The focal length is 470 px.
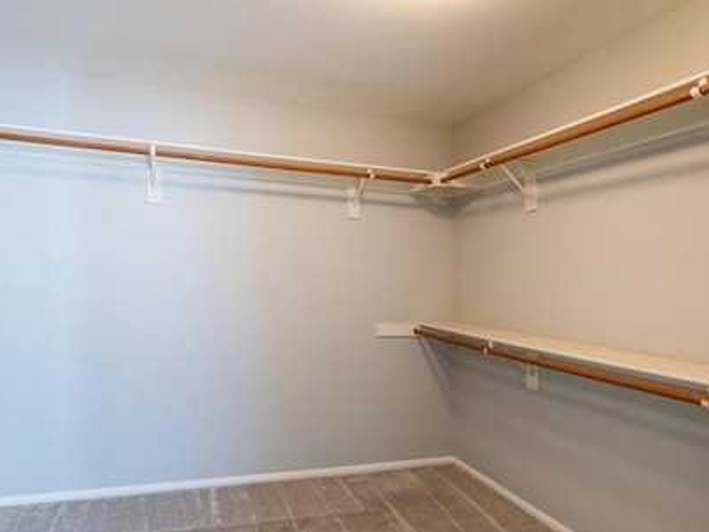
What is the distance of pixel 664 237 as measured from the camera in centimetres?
202

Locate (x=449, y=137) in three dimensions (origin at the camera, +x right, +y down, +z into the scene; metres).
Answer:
(0.67, -0.91, 3.52)

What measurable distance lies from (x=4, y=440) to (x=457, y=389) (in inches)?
109

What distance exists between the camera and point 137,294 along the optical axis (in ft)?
8.74

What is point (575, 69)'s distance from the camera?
2.51 metres

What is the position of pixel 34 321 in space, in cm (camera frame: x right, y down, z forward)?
(-177, 31, 247)

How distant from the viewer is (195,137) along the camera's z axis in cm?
285

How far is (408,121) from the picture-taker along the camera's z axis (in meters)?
3.40

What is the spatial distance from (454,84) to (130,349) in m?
2.41

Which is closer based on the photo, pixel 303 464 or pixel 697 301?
pixel 697 301

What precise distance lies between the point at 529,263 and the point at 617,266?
1.81ft

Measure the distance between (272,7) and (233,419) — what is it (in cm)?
220

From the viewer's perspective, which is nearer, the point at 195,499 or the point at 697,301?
the point at 697,301

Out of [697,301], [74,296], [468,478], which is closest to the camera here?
[697,301]

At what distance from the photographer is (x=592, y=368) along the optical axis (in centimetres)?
216

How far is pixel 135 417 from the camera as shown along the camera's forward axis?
2624mm

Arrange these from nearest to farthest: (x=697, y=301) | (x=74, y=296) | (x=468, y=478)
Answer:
(x=697, y=301), (x=74, y=296), (x=468, y=478)

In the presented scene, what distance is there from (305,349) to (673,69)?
2282mm

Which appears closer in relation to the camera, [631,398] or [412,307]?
[631,398]

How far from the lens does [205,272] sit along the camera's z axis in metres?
2.81

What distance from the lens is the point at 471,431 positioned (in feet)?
10.2

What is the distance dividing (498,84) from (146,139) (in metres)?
2.05

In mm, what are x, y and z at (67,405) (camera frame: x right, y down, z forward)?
(-1623, 787, 2507)
